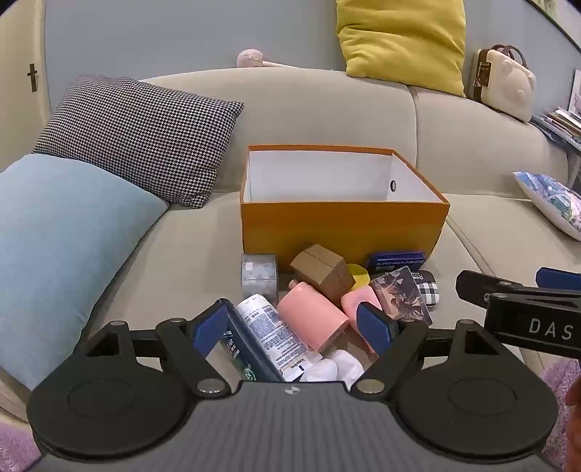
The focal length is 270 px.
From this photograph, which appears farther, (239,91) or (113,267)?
(239,91)

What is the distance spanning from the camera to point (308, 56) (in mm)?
598

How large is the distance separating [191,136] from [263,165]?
151 mm

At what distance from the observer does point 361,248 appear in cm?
35.2

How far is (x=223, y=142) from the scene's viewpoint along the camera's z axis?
0.492 meters

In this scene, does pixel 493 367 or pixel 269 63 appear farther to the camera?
pixel 269 63

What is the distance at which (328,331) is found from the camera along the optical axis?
258mm

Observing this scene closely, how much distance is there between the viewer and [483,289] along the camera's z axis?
10.2cm

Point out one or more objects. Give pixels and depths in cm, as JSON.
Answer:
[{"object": "white tube", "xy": [270, 334], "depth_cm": 27.3}, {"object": "light blue pillow", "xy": [62, 246], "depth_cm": 24.4}, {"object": "brown carton", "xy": [323, 270], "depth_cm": 29.1}, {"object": "empty orange box", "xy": [341, 225], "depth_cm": 32.5}, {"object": "houndstooth pillow", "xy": [141, 137], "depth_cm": 42.8}, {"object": "pink cylinder", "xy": [312, 318], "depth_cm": 26.9}]

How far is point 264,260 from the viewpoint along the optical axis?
32.7cm

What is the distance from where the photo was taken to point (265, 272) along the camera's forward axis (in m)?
0.314

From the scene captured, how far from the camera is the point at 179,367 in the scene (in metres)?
0.067

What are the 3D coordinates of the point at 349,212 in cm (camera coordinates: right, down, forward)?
(7.4, -3.9, 31.3)

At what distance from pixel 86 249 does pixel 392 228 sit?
402 mm

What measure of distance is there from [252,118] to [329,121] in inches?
6.75

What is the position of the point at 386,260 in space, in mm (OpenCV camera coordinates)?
(136, 21, 352)

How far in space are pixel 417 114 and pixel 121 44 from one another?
863 millimetres

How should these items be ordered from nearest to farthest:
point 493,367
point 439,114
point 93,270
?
point 493,367 → point 93,270 → point 439,114
